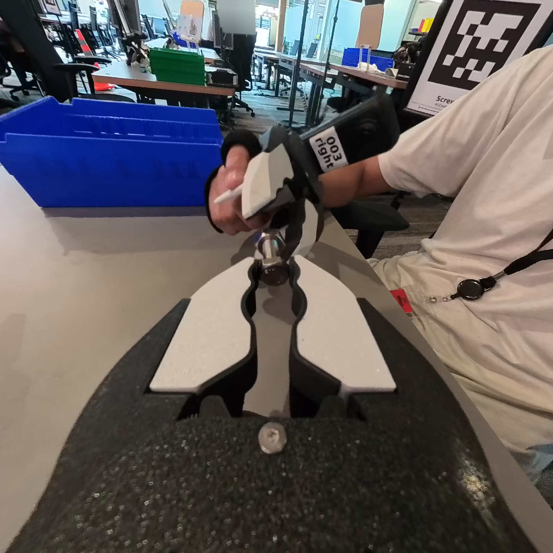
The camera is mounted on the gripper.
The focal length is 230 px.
**Question:** Of the pale grey counter at (90,299) and the silver threaded steel bolt at (269,250), which sits deeper in the scene?
**Answer:** the pale grey counter

**Question:** What distance is there between the silver threaded steel bolt at (269,250) and the spot at pixel (7,49)? No need to be exact.
**Answer:** 4.87 m

**Question:** does the spot at pixel (423,391) sit further than 0.04 m away from the lens
**Answer:** yes

**Question:** Distance, the spot at pixel (215,327) to the pale grey counter at (90,299)? No need to be exact.
**Answer:** 0.24 m

